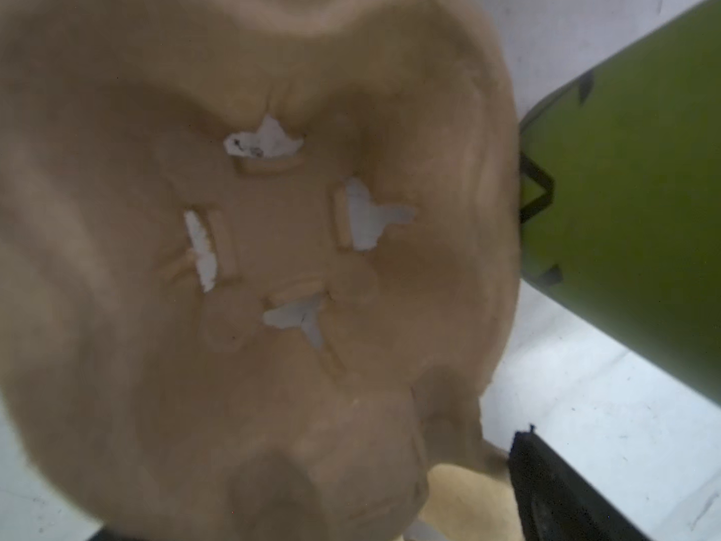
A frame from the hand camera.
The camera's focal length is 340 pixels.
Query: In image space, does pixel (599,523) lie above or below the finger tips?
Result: below
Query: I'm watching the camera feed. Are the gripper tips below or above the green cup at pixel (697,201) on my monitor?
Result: below
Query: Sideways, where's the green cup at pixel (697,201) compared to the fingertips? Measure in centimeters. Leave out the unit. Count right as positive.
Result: 4.3
